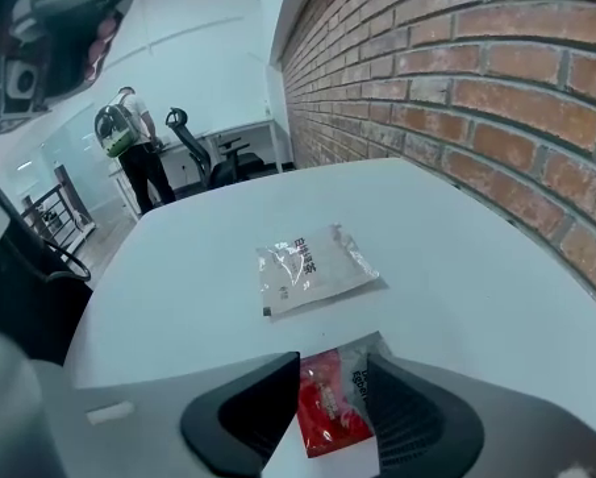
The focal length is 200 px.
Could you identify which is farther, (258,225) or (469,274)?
(258,225)

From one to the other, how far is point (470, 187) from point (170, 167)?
3.183 metres

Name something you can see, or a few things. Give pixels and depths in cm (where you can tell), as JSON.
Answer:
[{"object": "person", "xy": [144, 162]}, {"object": "small red packet", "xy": [329, 412], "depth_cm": 8.7}, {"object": "white table", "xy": [217, 235], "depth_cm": 25.8}]

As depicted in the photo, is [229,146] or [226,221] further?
[229,146]

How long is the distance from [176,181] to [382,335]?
322.3 centimetres

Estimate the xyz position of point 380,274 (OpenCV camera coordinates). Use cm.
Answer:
(7.2, 3.1, 16.0)

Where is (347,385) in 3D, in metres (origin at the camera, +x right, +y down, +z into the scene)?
(0.027, 0.088, 0.098)

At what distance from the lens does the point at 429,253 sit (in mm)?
168

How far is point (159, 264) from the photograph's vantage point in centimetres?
23.5

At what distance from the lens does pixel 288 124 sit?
93.81 inches

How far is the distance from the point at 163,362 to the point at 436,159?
476 millimetres

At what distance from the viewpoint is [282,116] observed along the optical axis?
237.0cm

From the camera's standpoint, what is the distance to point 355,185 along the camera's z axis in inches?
12.36

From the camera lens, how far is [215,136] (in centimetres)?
209.3

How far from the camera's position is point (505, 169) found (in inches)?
6.81

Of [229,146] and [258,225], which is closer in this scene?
[258,225]

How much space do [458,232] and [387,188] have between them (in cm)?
13.4

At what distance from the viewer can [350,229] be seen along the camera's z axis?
219mm
